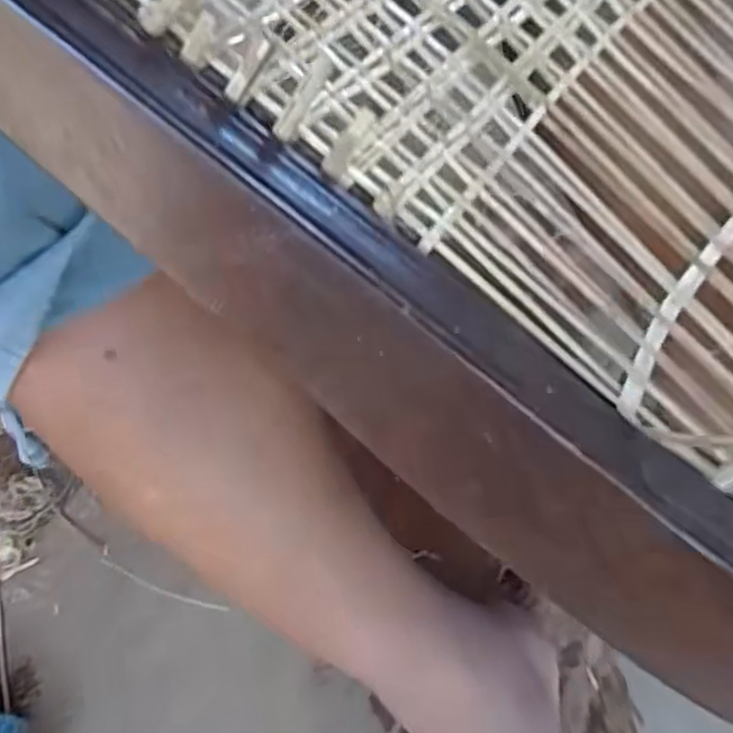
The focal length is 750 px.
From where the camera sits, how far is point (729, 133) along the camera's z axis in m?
0.254

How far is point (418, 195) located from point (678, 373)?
85 mm

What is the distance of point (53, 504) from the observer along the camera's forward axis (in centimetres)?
48.3

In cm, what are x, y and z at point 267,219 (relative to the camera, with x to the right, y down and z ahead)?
(-2.2, -3.2, 15.8)

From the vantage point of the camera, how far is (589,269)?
21.0 cm

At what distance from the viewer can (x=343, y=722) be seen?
438 mm

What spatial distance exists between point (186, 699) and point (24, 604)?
0.380 ft

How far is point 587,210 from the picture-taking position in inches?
8.64

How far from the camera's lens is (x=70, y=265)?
225mm

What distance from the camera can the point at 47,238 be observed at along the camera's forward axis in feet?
0.743

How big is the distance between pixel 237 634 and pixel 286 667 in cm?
3.5

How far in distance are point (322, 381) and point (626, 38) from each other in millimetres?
162

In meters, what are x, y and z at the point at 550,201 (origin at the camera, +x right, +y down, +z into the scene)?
(0.050, -0.046, 0.213)

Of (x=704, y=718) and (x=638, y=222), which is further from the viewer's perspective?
(x=704, y=718)

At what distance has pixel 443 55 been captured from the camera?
21.4 centimetres

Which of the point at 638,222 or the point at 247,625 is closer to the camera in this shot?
the point at 638,222

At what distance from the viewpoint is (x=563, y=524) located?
0.173 metres

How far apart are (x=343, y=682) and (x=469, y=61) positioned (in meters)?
0.358

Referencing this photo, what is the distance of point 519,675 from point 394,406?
283 mm

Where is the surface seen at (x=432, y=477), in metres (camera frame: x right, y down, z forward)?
(0.014, 0.025, 0.176)
